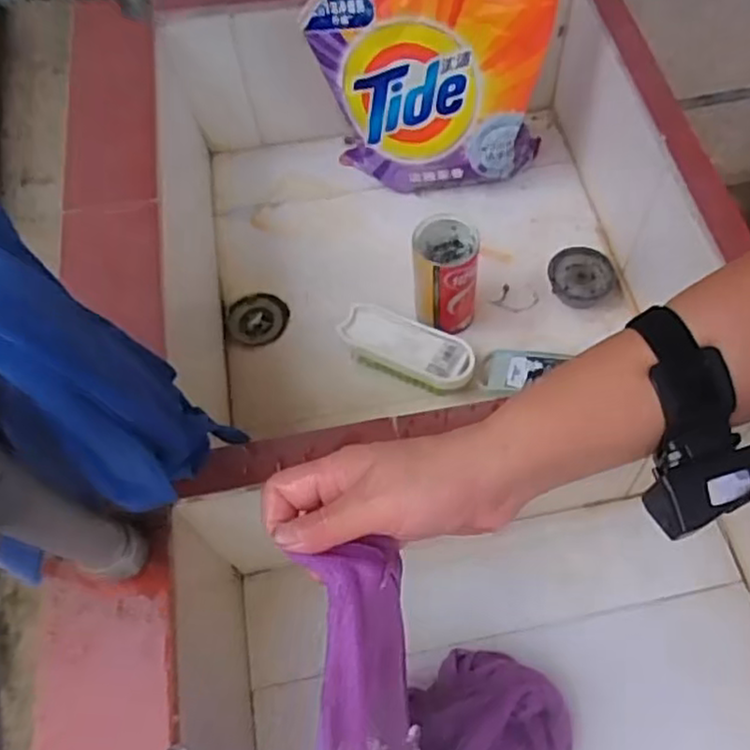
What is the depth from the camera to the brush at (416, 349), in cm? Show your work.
Opposite edges: (342, 325), (473, 374)
Physical span across the view ≈ 14.5 cm
Span in the image = √((473 - 342)² + (374 - 325)²) = 140 px
Focal length ≈ 700 px
Depth = focal length · physical span / span in the image = 700 · 14.5 / 140 = 72.5 cm
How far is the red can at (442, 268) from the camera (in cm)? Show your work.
Opposite edges: (447, 216), (447, 333)
Physical span across the view ≈ 12.2 cm
Span in the image = 333 - 216 = 117 px
Depth = focal length · physical span / span in the image = 700 · 12.2 / 117 = 73.0 cm
